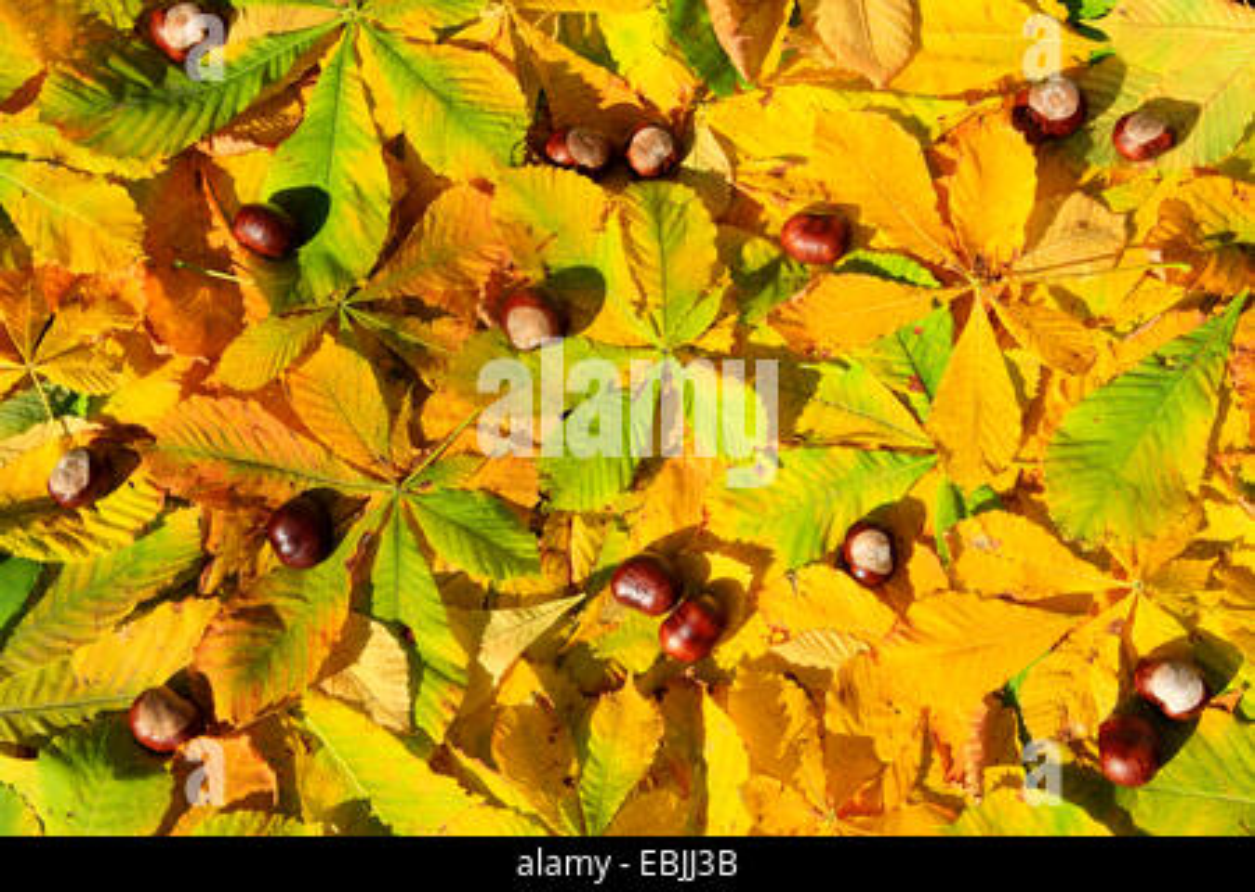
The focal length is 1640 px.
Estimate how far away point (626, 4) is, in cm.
70.3
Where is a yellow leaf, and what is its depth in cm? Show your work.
Pixel: (977, 405)
Endpoints: (974, 486), (977, 299)
Span in the image = sqrt((977 - 974)^2 + (486 - 299)^2) = 187 px
Physical span ≈ 7.8 cm
Distance = focal length * physical span / span in the image = 1640 * 7.8 / 187 = 68.4 cm
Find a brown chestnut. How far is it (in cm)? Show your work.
Pixel: (1050, 110)
Endpoints: (1013, 121), (1083, 98)
Span in the image = sqrt((1083 - 1013)^2 + (121 - 98)^2) = 74 px
Physical span ≈ 3.1 cm
Distance = focal length * physical span / span in the image = 1640 * 3.1 / 74 = 68.7 cm
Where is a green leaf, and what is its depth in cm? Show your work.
Pixel: (165, 96)
Endpoints: (48, 121), (336, 26)
Span in the image = sqrt((336 - 48)^2 + (121 - 26)^2) = 303 px
Physical span ≈ 12.9 cm
Distance = focal length * physical span / span in the image = 1640 * 12.9 / 303 = 69.8 cm
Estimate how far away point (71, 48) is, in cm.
70.4
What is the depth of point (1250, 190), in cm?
68.7
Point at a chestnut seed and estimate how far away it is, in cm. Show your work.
Pixel: (1172, 687)
Endpoints: (1136, 670), (1206, 703)
Span in the image = sqrt((1206 - 1136)^2 + (703 - 670)^2) = 77 px
Physical span ≈ 3.2 cm
Distance = focal length * physical span / span in the image = 1640 * 3.2 / 77 = 68.2 cm
